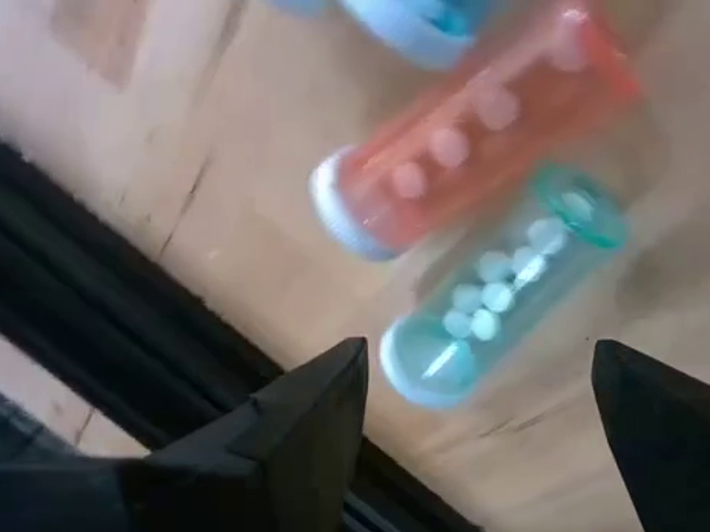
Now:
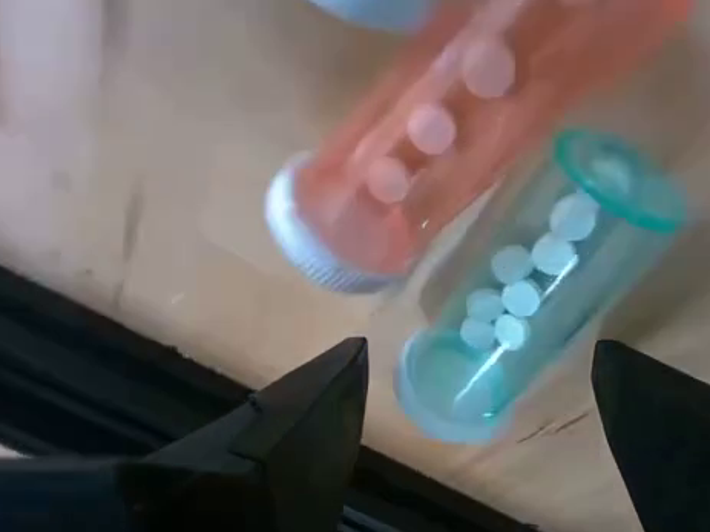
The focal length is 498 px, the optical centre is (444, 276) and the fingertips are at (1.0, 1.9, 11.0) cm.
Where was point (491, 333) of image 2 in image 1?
[468, 324]
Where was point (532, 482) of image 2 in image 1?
[486, 481]
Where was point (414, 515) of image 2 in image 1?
[375, 494]
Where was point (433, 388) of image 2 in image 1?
[412, 362]
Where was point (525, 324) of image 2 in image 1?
[496, 319]
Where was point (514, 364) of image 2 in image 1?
[483, 351]
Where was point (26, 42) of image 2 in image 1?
[161, 36]
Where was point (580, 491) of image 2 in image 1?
[527, 496]
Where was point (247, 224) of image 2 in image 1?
[289, 197]
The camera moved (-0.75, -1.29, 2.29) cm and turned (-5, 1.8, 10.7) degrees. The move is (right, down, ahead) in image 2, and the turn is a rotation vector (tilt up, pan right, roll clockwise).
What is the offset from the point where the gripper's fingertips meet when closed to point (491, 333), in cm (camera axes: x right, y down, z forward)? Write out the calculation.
In image 1: (468, 324)
Lens distortion: small
Without the rotation = (468, 324) rotated by (5, -1.8, -10.7) degrees = (457, 277)
Shift in y = 277 - 333 = -56 px
Pixels from centre = 277 - 276 = 1 px
Depth = (focal length * move down - pixels from centre * move ahead) / shift = (498 * (-1.29) - 1 * 2.29) / (-56) = (-642.42 - 2.29) / (-56) = -644.71 / (-56) = 11.5 cm
Right of the camera = (x - centre x) * depth / focal length = (491 - 444) * 11.5 / 498 = 1.1 cm
Down from the camera = (y - centre y) * depth / focal length = (333 - 276) * 11.5 / 498 = 1.3 cm
Offset = (right, down, depth) - fingertips = (1.1, 1.3, 11.5) - (1.0, 1.9, 11.0) = (0.1, -0.6, 0.5) cm
Would the fingertips close on that exact spot? maybe
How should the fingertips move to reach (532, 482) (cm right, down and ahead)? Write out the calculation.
In image 1: (486, 481)
Lens distortion: small
Without the rotation = (486, 481) rotated by (5, -1.8, -10.7) degrees = (501, 422)
Shift in y = 422 - 482 = -60 px
Pixels from centre = 422 - 276 = 146 px
Depth = (focal length * move down - pixels from centre * move ahead) / shift = (498 * (-1.29) - 146 * 2.29) / (-60) = (-642.42 - 334.34) / (-60) = -976.76 / (-60) = 16.3 cm
Right of the camera = (x - centre x) * depth / focal length = (532 - 444) * 16.3 / 498 = 2.9 cm
Down from the camera = (y - centre y) * depth / focal length = (482 - 276) * 16.3 / 498 = 6.7 cm
Offset = (right, down, depth) - fingertips = (2.9, 6.7, 16.3) - (1.0, 1.9, 11.0) = (1.9, 4.8, 5.3) cm
Would the fingertips close on that exact spot? no
